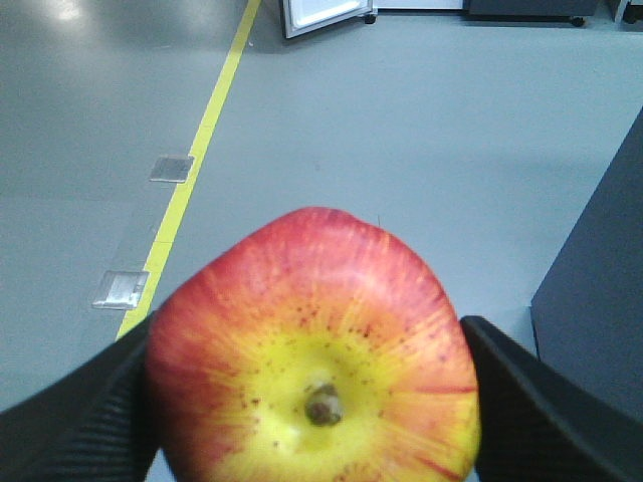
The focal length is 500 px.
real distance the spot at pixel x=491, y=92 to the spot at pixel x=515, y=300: 83cm
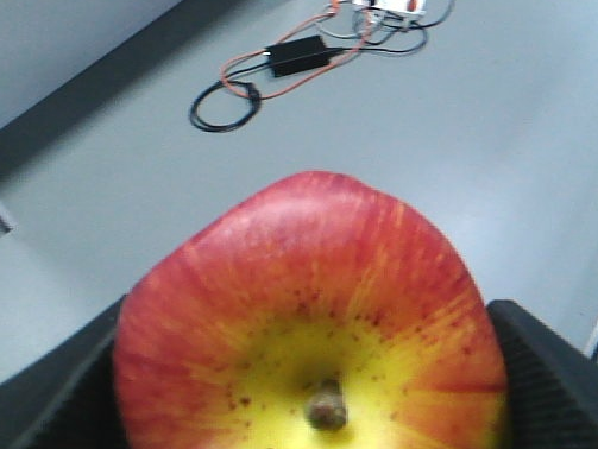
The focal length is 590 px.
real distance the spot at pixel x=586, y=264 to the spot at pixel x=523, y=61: 69cm
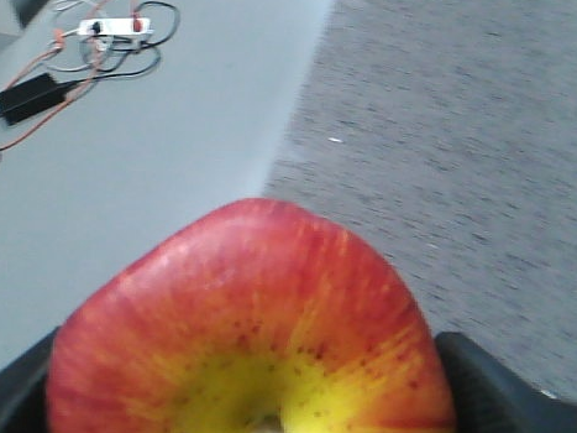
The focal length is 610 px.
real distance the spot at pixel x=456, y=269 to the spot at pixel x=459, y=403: 25cm
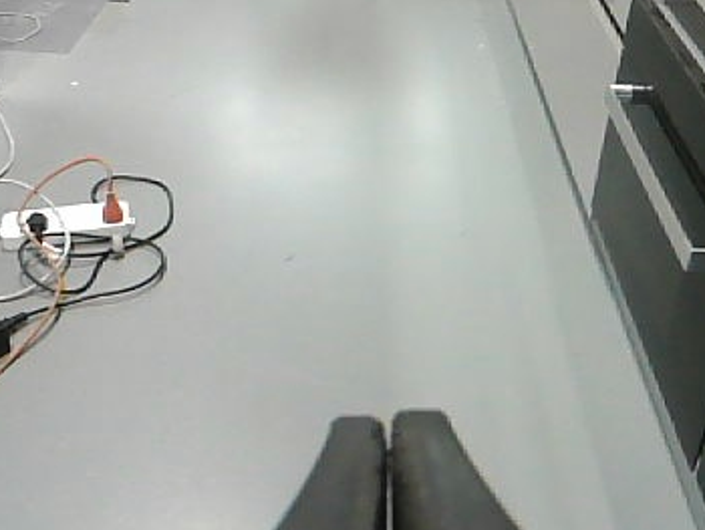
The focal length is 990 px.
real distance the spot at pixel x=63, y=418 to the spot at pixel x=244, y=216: 58cm
